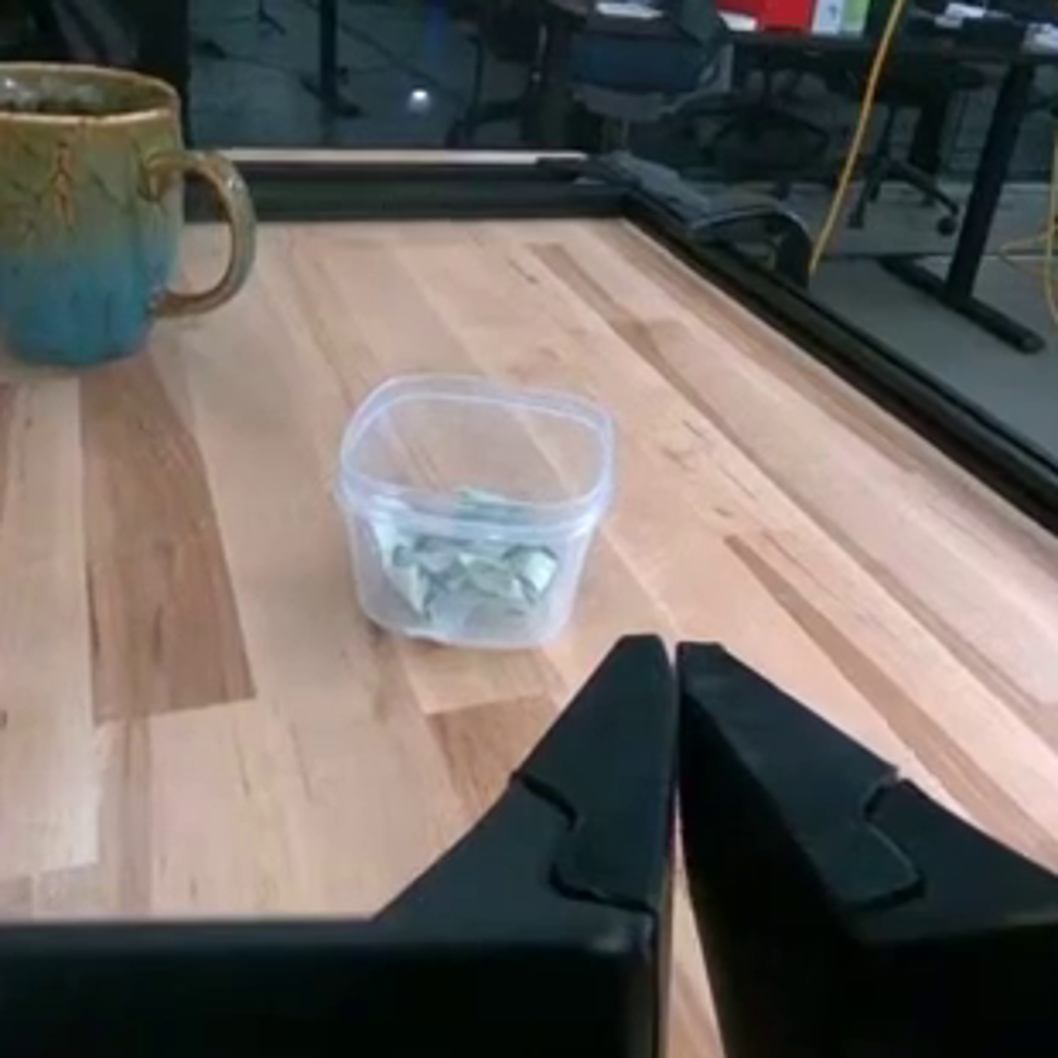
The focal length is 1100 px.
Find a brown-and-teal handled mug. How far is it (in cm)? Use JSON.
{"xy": [56, 151], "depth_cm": 41.8}
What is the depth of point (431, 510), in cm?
33.7
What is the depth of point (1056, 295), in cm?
355.1
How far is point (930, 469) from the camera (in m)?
0.493
